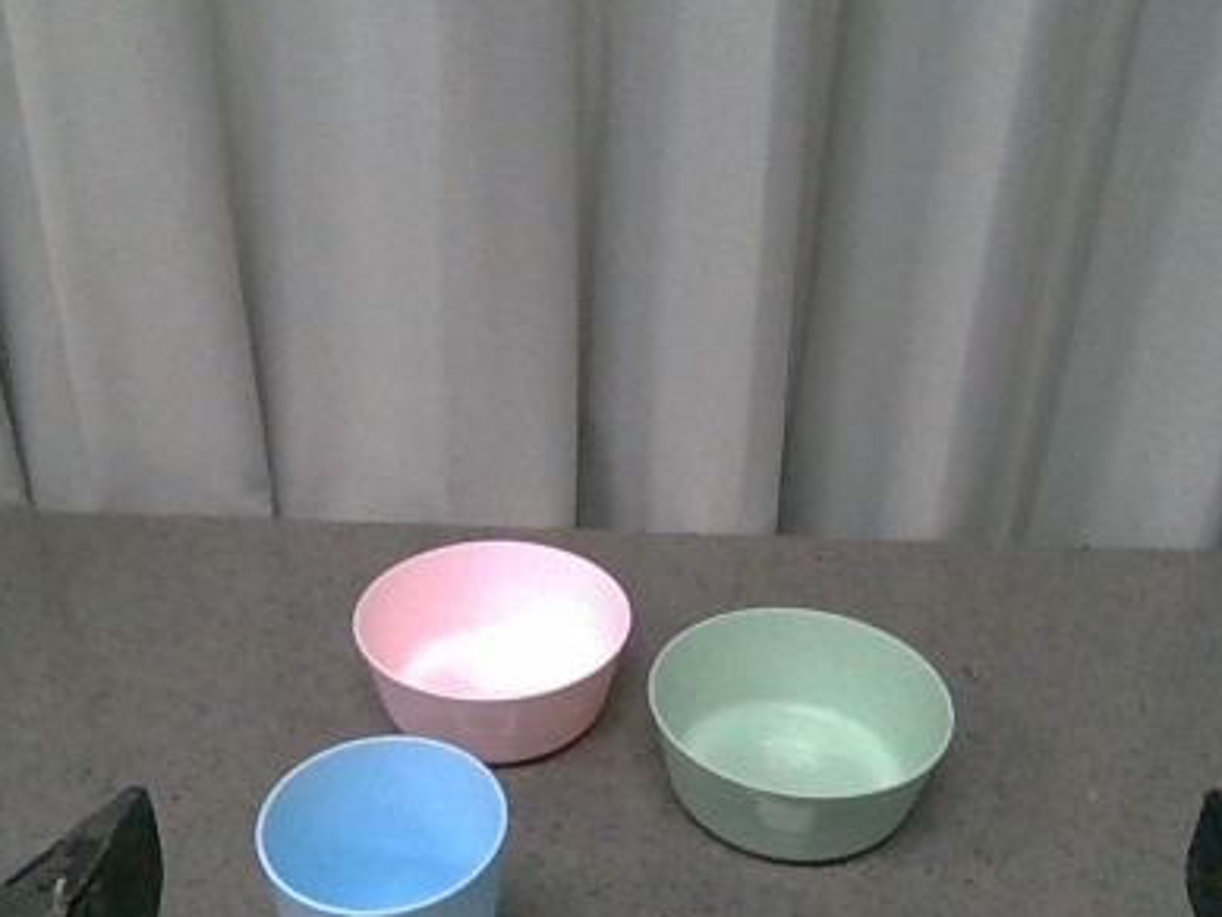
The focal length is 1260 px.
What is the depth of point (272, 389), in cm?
69.0
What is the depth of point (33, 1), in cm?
54.6
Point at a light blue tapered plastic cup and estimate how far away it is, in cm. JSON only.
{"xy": [379, 833], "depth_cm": 42.8}
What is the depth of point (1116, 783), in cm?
51.9
